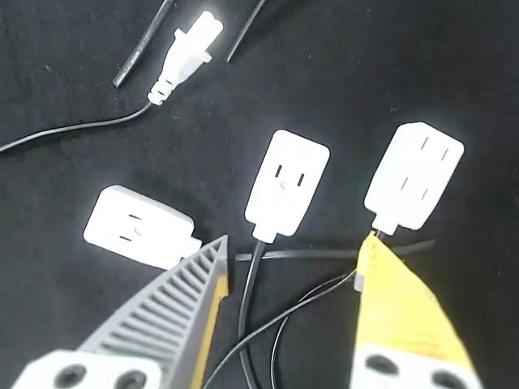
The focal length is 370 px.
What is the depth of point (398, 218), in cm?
18.1
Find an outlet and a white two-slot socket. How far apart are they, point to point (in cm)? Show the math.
Outlet: at (130, 224), depth: about 18.3 cm
White two-slot socket: at (420, 160), depth: about 17.7 cm
Gap across the image: about 14.4 cm
Depth gap = 18.3 - 17.7 = 0.6 cm
Distance = sqrt(gap across the image^2 + depth gap^2) = sqrt(14.4^2 + 0.6^2) = 14.4 cm
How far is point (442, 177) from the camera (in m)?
0.18
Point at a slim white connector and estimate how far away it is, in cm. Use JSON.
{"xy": [188, 54], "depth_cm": 17.9}
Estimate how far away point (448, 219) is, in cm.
20.0
